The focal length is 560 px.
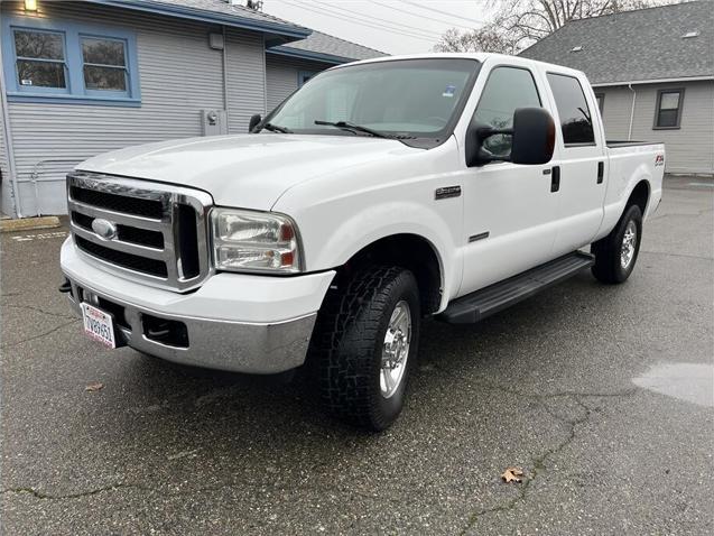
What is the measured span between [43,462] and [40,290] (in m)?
3.39

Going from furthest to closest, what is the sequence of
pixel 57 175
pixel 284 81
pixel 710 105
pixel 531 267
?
pixel 710 105 → pixel 284 81 → pixel 57 175 → pixel 531 267

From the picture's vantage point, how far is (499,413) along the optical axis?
323cm

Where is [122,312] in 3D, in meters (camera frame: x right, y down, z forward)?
(-1.10, 0.21, 2.61)

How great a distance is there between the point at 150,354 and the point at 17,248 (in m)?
6.27

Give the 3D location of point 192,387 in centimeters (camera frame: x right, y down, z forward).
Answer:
(-102, 74, 346)

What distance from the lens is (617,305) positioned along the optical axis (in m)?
5.31

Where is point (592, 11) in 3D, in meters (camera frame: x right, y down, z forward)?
(14.98, -16.30, 35.45)

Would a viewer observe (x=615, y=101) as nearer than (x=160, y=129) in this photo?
No

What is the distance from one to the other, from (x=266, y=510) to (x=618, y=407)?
219 cm

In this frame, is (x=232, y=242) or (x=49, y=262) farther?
(x=49, y=262)

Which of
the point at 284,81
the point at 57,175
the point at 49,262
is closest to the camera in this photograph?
the point at 49,262

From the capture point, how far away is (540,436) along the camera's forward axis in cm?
300

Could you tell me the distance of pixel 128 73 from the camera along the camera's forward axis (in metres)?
10.9

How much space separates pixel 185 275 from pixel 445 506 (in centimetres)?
151

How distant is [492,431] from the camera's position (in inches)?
120

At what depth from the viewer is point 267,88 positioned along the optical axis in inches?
562

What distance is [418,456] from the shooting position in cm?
279

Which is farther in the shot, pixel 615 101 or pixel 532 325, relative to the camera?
pixel 615 101

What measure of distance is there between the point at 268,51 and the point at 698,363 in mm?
12215

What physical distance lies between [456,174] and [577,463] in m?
1.64

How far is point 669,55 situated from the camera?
2146cm

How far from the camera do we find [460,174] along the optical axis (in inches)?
125
